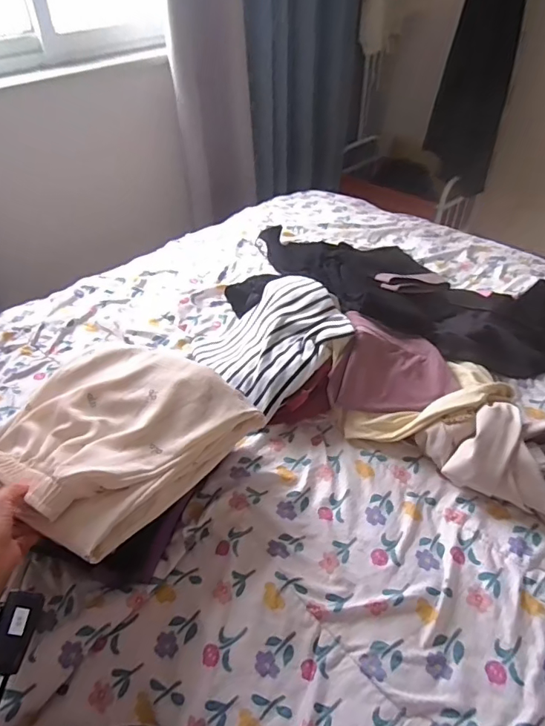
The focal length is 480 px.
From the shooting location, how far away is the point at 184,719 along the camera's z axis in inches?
20.05

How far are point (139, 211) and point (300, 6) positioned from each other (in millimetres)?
903

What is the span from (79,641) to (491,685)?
0.49 meters

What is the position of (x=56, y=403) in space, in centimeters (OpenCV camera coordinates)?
(-31.1, 5.9, 67.6)

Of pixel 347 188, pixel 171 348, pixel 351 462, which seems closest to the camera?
pixel 351 462

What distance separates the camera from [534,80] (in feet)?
7.41

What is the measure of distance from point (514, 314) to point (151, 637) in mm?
908

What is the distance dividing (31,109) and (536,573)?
177.0cm

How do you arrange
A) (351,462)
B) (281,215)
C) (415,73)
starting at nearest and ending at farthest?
1. (351,462)
2. (281,215)
3. (415,73)

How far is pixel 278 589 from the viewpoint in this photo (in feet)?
2.04

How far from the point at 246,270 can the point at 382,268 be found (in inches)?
12.78

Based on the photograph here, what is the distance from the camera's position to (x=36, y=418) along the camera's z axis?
67.6 centimetres

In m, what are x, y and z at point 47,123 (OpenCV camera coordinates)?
(-0.721, -0.759, 1.587)

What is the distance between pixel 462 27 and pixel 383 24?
36.8 cm

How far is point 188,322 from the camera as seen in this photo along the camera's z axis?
3.504 ft

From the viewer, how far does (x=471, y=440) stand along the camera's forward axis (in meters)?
0.72

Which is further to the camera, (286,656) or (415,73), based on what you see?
(415,73)

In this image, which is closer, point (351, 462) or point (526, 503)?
point (526, 503)

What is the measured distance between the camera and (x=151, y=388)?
691mm

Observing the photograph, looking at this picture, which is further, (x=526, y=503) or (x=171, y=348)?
(x=171, y=348)

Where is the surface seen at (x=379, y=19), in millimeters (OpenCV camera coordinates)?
(413, -1327, 2030)

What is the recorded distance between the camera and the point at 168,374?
712mm

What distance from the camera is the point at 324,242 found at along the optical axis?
4.350ft
